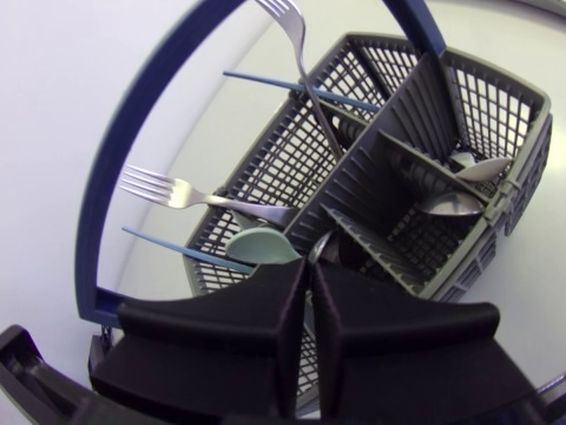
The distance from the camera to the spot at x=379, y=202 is 15.4 cm.
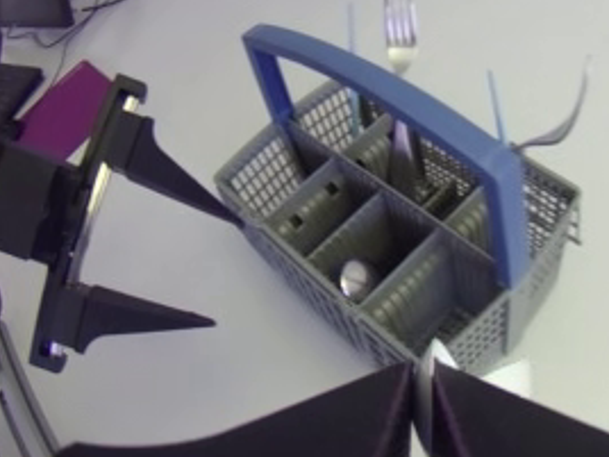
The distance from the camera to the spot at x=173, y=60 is 74.7 cm.
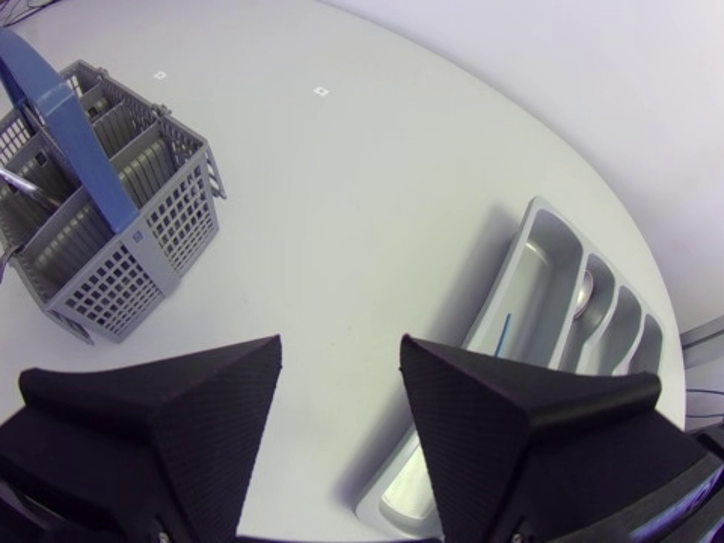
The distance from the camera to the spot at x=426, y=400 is 10.2 cm.
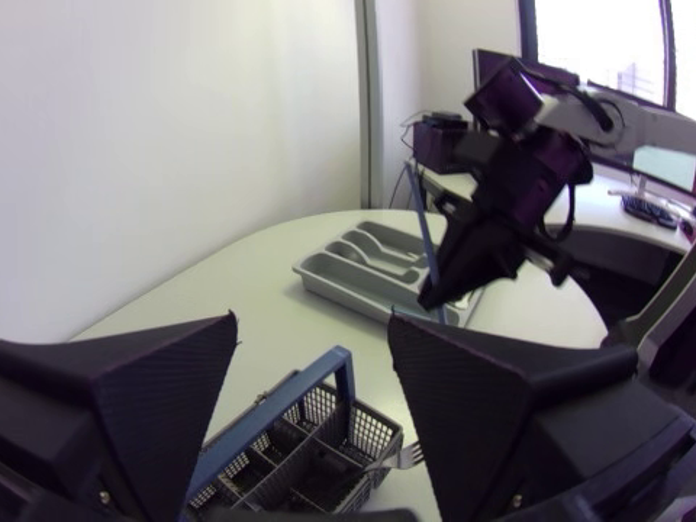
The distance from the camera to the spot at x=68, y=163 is 44.1 cm.
